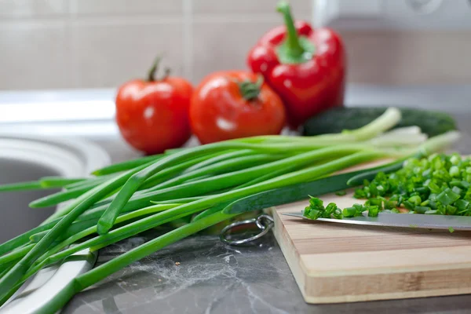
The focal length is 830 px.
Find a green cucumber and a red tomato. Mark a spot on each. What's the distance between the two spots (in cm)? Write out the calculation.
Green cucumber: at (370, 115), depth ≈ 71.1 cm
Red tomato: at (235, 107), depth ≈ 65.6 cm
Gap in the image plane ≈ 11.5 cm
Depth gap = 71.1 - 65.6 = 5.5 cm
Straight-line distance = √(gap in the image plane² + depth gap²) = √(11.5² + 5.5²) = 12.7 cm
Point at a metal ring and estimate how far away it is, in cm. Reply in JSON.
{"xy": [258, 221], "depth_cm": 53.8}
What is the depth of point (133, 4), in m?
0.827
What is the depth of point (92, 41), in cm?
83.2
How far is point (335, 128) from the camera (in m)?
0.692
